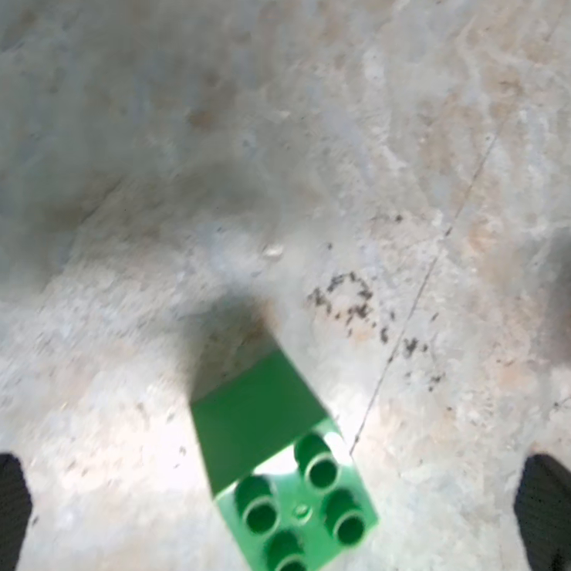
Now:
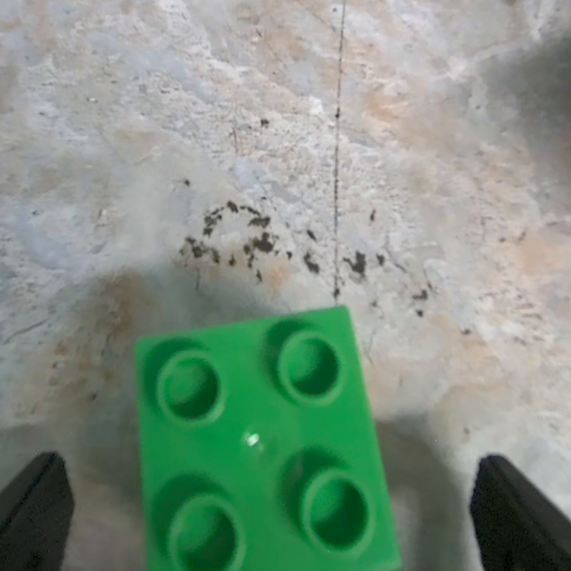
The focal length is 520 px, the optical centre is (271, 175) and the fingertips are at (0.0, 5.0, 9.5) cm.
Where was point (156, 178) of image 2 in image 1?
[310, 234]
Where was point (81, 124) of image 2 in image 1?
[271, 165]
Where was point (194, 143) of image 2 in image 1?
[345, 216]
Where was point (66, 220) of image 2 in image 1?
[240, 243]
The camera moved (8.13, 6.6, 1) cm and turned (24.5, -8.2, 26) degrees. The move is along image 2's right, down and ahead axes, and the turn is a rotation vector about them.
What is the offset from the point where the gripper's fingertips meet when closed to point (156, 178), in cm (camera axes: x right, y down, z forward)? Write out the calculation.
In image 1: (310, 234)
Lens distortion: small
Without the rotation = (310, 234) rotated by (-24.5, 8.2, -26) degrees = (478, 436)
Disparity in x = 478 − 156 = 322 px
Pixels from centre = 478 − 271 = 207 px
Depth = (focal length × move right − pixels from centre × move ahead) ÷ disparity = (520 × 8.13 − 207 × 1) ÷ 322 = (4227.6 − 207) ÷ 322 = 4020.6 ÷ 322 = 12.5 cm
Right of the camera = (x − centre x) × depth ÷ focal length = (156 − 271) × 12.5 ÷ 520 = -2.8 cm
Down from the camera = (y − centre y) × depth ÷ focal length = (178 − 175) × 12.5 ÷ 520 = 0.1 cm
From the fingertips = (right, down, depth) − fingertips = (-2.8, 0.1, 12.5) − (0.0, 5.0, 9.5) = (-2.8, -4.9, 3.0) cm
If I closed now, would that point be between the fingertips? no
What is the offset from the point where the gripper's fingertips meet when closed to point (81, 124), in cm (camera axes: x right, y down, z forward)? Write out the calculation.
In image 1: (271, 165)
Lens distortion: small
Without the rotation = (271, 165) rotated by (-24.5, 8.2, -26) degrees = (397, 376)
Disparity in x = 397 − 81 = 316 px
Pixels from centre = 397 − 271 = 126 px
Depth = (focal length × move right − pixels from centre × move ahead) ÷ disparity = (520 × 8.13 − 126 × 1) ÷ 316 = (4227.6 − 126) ÷ 316 = 4101.6 ÷ 316 = 13.0 cm
Right of the camera = (x − centre x) × depth ÷ focal length = (81 − 271) × 13.0 ÷ 520 = -4.8 cm
Down from the camera = (y − centre y) × depth ÷ focal length = (124 − 175) × 13.0 ÷ 520 = -1.3 cm
From the fingertips = (right, down, depth) − fingertips = (-4.8, -1.3, 13.0) − (0.0, 5.0, 9.5) = (-4.8, -6.3, 3.5) cm
If I closed now, would that point be between the fingertips? no
